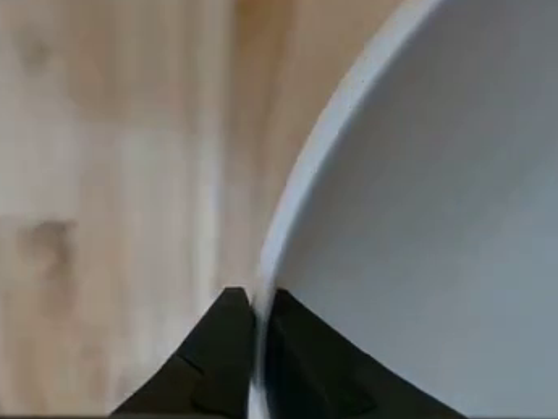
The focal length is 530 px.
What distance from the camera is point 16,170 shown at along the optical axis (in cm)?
14.3

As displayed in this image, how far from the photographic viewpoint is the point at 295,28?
0.434 ft

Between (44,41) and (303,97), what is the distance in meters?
0.07

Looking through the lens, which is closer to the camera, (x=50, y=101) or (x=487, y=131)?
(x=487, y=131)

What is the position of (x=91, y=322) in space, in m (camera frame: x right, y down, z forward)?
(-0.063, 0.038, 0.169)

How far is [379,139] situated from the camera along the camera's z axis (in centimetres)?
10.4

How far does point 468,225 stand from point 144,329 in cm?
10.6

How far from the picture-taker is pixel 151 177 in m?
0.15

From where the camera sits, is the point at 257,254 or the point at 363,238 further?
the point at 257,254

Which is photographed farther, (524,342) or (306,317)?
(524,342)

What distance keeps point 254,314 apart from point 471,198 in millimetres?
56

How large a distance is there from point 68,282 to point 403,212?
107mm

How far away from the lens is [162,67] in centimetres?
13.4

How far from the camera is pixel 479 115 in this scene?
11.1 cm

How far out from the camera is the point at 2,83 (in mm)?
132

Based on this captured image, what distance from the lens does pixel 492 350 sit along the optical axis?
136mm

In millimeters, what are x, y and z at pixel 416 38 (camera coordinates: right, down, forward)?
(24, -30, 97)

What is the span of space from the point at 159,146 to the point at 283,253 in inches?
2.39

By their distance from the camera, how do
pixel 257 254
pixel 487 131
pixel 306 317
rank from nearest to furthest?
pixel 306 317, pixel 487 131, pixel 257 254

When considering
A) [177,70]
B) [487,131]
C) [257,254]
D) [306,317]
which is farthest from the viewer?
[257,254]

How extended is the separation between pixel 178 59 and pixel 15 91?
0.04 m

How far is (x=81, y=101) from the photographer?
13.6 cm

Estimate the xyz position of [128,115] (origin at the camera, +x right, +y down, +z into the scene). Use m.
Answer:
(-0.041, -0.025, 0.139)
